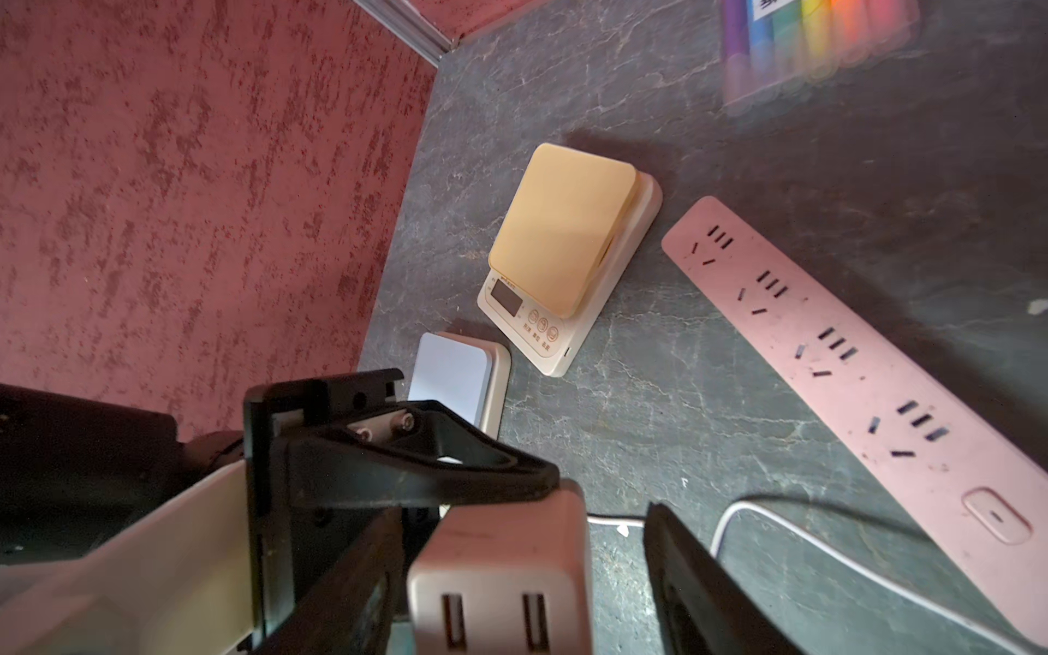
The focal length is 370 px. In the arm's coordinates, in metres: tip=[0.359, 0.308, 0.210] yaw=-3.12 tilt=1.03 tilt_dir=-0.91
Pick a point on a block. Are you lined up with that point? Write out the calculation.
Block: pixel (499, 566)
Spot straight below the gripper: (519, 530)
Offset right in the image ≈ 0.009 m (measured in the arm's xy plane; from this camera angle, the point appears left of the landing spot)
Offset up in the image ≈ -0.003 m
Image right, in the arm's axes = (cos(yaw), sin(yaw)) = (cos(-3.12), sin(-3.12)) = (-1.000, -0.022)
Image up, in the arm's axes = (-sin(yaw), cos(yaw)) = (0.022, -1.000)
Move = offset right · image right + offset up · image up = 0.009 · (-1.000, -0.022) + (-0.003) · (0.022, -1.000) = (-0.009, 0.003) m
New position = tip + move = (0.359, 0.308) + (-0.009, 0.003) = (0.350, 0.311) m
Length of the move = √((-0.009)² + 0.003²) = 0.009 m
Lined up (within 0.02 m)? 0.009 < 0.02, so yes
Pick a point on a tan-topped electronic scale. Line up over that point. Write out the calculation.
Tan-topped electronic scale: pixel (561, 250)
Spot straight below the gripper: (519, 530)
Offset right in the image ≈ -0.102 m (measured in the arm's xy plane; from this camera angle, the point appears right of the landing spot)
Offset up in the image ≈ 0.169 m
Image right, in the arm's axes = (cos(yaw), sin(yaw)) = (cos(-3.12), sin(-3.12)) = (-1.000, -0.022)
Image up, in the arm's axes = (-sin(yaw), cos(yaw)) = (0.022, -1.000)
Move = offset right · image right + offset up · image up = -0.102 · (-1.000, -0.022) + 0.169 · (0.022, -1.000) = (0.106, -0.167) m
New position = tip + move = (0.359, 0.308) + (0.106, -0.167) = (0.465, 0.141) m
Length of the move = √(0.106² + (-0.167)²) = 0.198 m
Already lined up (within 0.02 m)? 0.198 ≥ 0.02, so no
